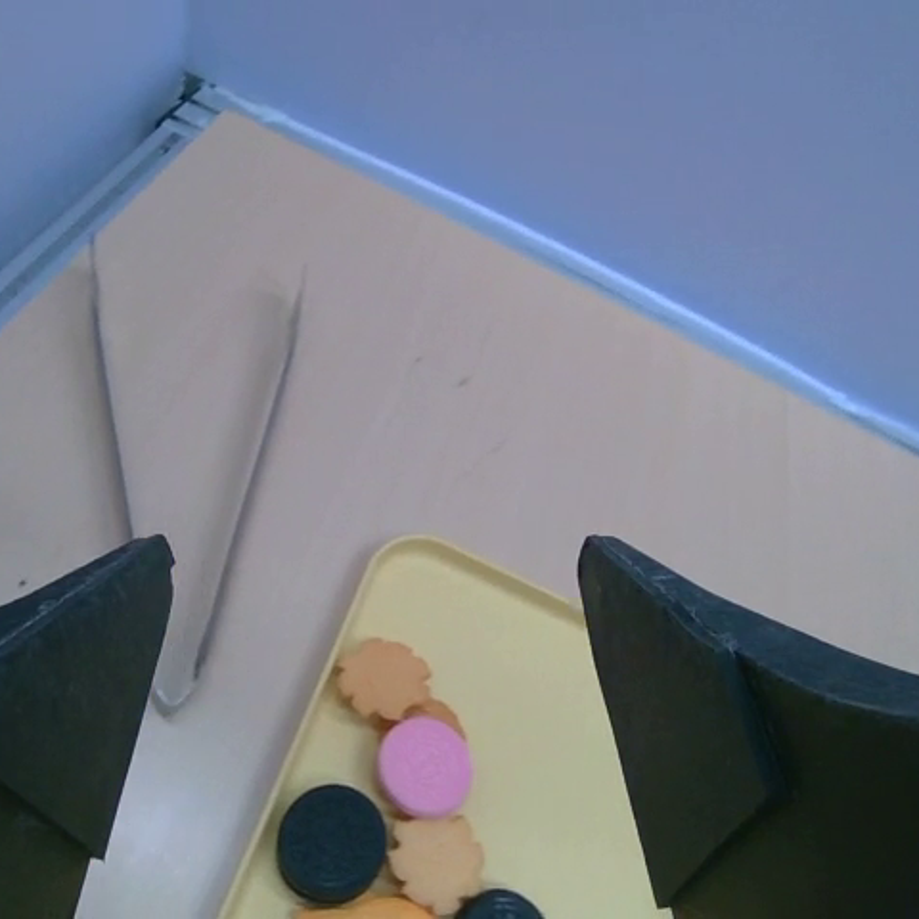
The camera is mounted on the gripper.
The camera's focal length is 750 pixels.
Q: Please find the distance between the yellow tray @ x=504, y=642 and the gripper's fingertips. Reply in plain English.
A: 27.3 centimeters away.
